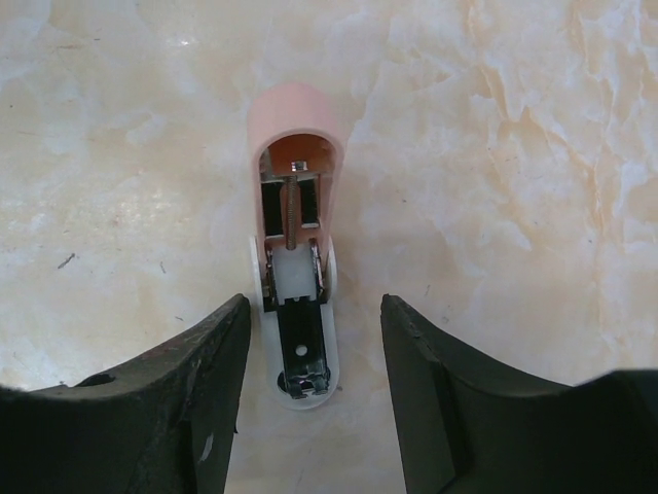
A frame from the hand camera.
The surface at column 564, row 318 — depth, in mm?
Somewhere near 177 millimetres.
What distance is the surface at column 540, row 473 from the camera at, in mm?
Around 51 millimetres.
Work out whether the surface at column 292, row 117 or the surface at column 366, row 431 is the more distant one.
That would be the surface at column 366, row 431.
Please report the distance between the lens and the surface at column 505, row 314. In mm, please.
172 millimetres from the camera.
